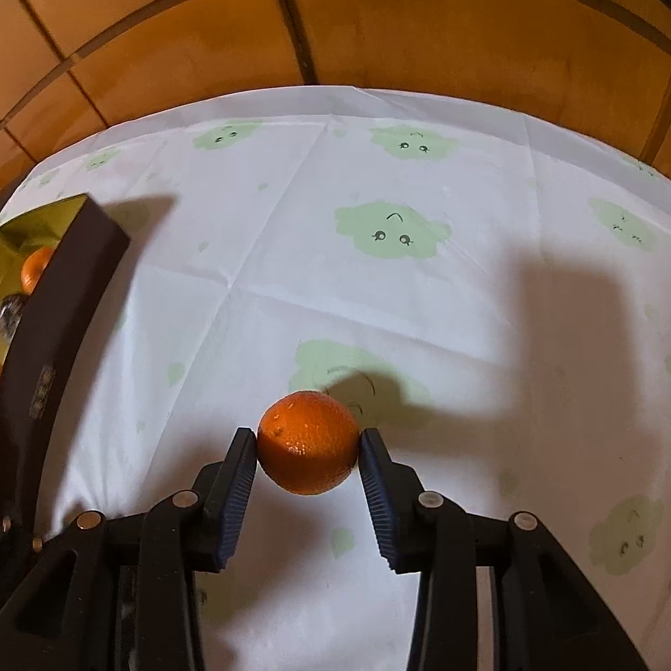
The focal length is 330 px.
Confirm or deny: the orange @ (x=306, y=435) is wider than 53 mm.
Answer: No
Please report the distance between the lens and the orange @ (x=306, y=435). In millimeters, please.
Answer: 106
